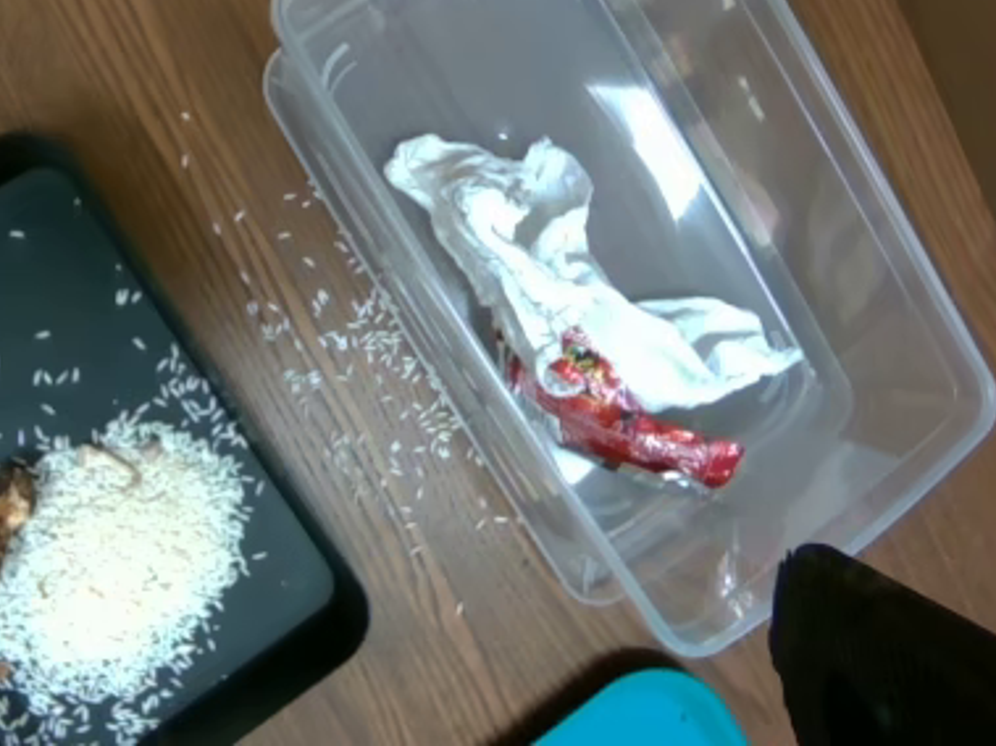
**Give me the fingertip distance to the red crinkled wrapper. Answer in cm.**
33.3

